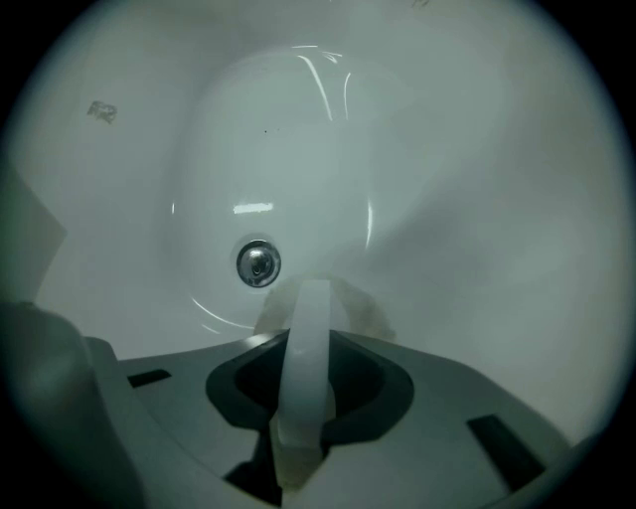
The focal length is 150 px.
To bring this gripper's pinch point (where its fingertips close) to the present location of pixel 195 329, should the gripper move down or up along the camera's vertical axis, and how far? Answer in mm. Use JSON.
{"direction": "down", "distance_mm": 61}

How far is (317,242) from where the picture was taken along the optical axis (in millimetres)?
192

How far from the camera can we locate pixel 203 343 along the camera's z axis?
184mm

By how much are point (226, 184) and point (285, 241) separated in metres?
0.131

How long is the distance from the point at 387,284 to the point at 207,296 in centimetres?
25.0

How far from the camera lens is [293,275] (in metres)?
0.192

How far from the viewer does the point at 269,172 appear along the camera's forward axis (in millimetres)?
193

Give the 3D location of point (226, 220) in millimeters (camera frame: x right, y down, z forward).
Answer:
(-131, -54, 195)

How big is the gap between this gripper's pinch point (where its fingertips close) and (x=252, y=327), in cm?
12.8

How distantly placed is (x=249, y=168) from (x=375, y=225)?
0.197 m

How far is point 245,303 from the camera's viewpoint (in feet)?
0.638

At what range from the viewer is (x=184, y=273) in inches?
7.58

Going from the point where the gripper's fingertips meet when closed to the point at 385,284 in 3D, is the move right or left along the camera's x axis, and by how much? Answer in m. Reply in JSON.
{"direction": "right", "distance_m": 0.086}

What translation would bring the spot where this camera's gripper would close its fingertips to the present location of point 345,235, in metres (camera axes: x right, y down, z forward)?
(0.044, -0.082, 0.084)

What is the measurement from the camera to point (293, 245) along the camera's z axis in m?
0.193

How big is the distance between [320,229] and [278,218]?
5.8 cm

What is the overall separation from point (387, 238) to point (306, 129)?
7.93 inches

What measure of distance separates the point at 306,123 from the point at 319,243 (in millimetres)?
192

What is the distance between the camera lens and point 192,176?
7.52 inches

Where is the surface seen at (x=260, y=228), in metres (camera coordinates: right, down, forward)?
(-0.075, -0.040, 0.194)

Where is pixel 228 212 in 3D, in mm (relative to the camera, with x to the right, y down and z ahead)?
(-128, -66, 195)

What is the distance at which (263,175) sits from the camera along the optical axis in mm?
193
